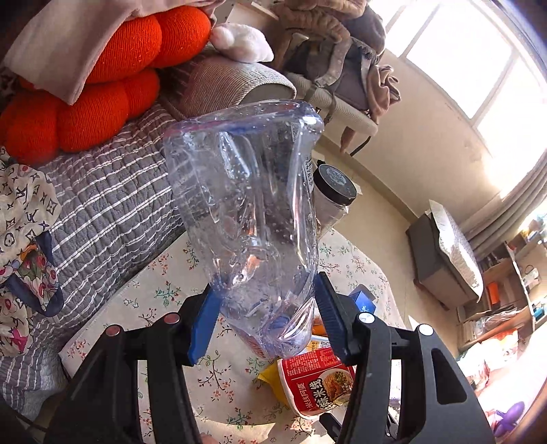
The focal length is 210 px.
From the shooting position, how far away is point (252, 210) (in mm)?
90

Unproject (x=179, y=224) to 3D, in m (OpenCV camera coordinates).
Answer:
(-0.158, -0.004, 0.347)

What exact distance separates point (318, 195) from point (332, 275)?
17.8 centimetres

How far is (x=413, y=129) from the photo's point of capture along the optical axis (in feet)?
4.03

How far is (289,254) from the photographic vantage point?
9.8 cm

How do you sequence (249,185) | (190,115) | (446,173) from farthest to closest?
(446,173) → (190,115) → (249,185)

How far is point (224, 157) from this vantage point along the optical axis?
0.08 metres

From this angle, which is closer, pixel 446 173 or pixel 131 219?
pixel 131 219

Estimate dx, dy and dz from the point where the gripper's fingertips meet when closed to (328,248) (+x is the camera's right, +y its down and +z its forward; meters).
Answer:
(0.141, 0.017, 0.357)

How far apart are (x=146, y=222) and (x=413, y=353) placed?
0.29m

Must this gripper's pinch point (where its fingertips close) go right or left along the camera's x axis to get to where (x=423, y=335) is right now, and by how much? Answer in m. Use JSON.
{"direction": "right", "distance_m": 0.058}

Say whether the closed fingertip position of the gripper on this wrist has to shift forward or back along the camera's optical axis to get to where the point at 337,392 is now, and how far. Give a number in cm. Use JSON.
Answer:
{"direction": "forward", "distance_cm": 4.3}

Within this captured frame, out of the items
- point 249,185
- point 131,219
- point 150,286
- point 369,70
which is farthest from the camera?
point 369,70

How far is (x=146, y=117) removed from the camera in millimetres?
275

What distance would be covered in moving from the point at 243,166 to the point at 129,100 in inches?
11.70

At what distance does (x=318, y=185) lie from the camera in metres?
0.36

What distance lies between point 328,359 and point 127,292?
0.926ft

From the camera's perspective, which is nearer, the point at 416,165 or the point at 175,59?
the point at 175,59

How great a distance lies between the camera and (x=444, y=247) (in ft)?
2.81

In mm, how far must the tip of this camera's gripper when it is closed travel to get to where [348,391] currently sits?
187

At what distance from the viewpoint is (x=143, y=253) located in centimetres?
27.4

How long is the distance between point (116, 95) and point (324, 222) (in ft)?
1.39

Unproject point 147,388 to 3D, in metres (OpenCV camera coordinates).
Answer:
(-0.158, 0.208, 0.175)

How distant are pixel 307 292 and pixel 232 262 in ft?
0.14

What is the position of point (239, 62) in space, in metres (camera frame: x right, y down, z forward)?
(-0.050, -0.273, 0.270)

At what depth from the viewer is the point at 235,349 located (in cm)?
26.6

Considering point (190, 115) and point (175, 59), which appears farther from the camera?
point (190, 115)
